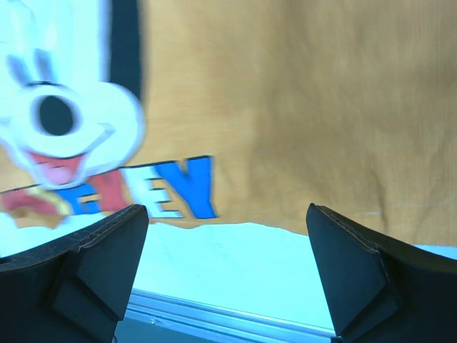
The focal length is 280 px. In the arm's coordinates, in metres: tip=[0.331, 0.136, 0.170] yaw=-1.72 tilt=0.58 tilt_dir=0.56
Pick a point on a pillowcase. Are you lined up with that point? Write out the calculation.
Pillowcase: at (300, 107)
Where the gripper would land: (286, 126)
Error right in the image ~ 0.012 m
Error up in the image ~ 0.019 m
Image right, in the arm's axes = (cos(yaw), sin(yaw)) = (cos(-1.72), sin(-1.72)) = (-0.149, -0.989)
Image up, in the arm's axes = (-sin(yaw), cos(yaw)) = (0.989, -0.149)
Move = error right * image right + error up * image up = 0.012 * (-0.149, -0.989) + 0.019 * (0.989, -0.149) = (0.017, -0.015) m
Target = tip + move = (0.331, 0.136) + (0.017, -0.015) = (0.348, 0.121) m
Distance to move = sqrt(0.017**2 + (-0.015)**2) = 0.023 m
Lined up (within 0.02 m)? 0.023 >= 0.02, so no
